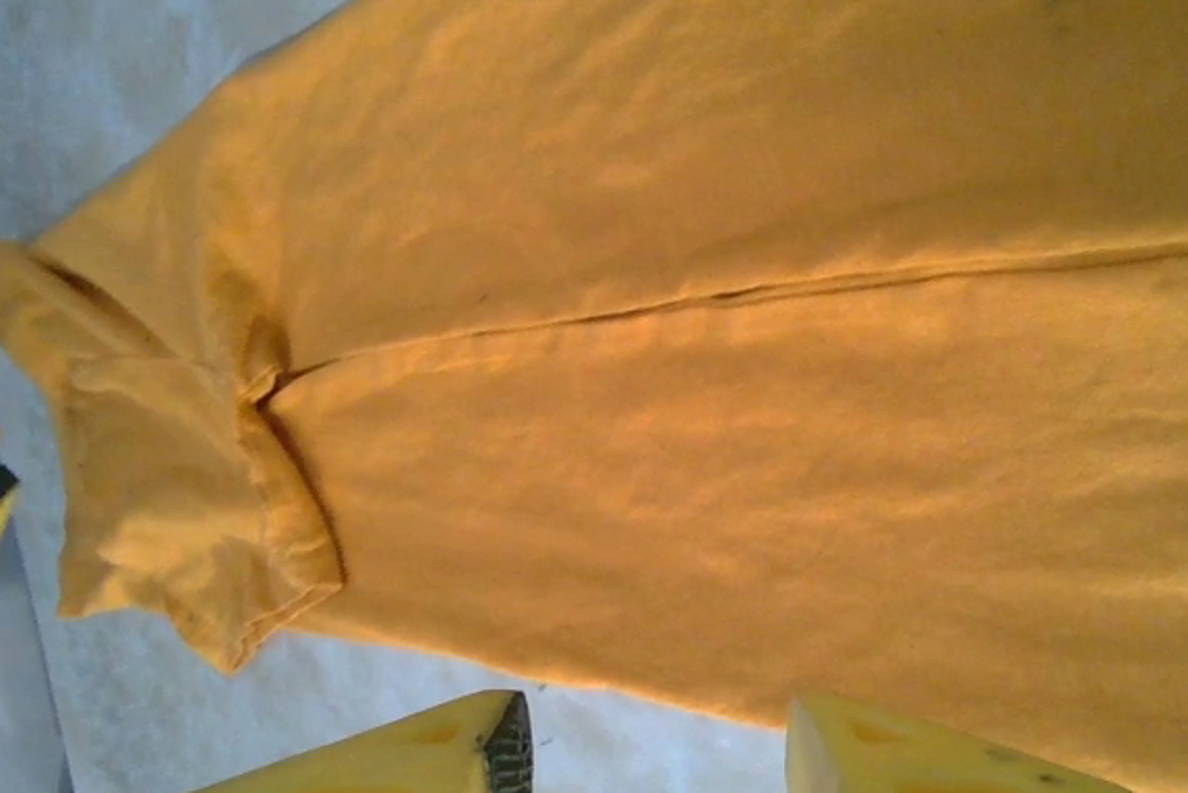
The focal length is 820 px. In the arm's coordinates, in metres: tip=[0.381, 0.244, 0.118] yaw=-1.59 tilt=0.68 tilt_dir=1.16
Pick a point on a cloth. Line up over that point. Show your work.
Cloth: pixel (723, 315)
Going straight down, the gripper lands at: (945, 502)
Gap right in the picture ≈ -0.056 m
Gap up in the picture ≈ 0.038 m
Picture right, in the arm's axes = (cos(yaw), sin(yaw)) = (cos(-1.59), sin(-1.59)) = (-0.019, -1.000)
Picture up, in the arm's axes = (-sin(yaw), cos(yaw)) = (1.000, -0.019)
Move = gap right × picture right + gap up × picture up = -0.056 × (-0.019, -1.000) + 0.038 × (1.000, -0.019) = (0.039, 0.055) m
Goal = tip + move = (0.381, 0.244) + (0.039, 0.055) = (0.420, 0.299) m
Length of the move = √(0.039² + 0.055²) = 0.067 m
Lined up before moving (within 0.02 m)? 0.067 ≥ 0.02, so no
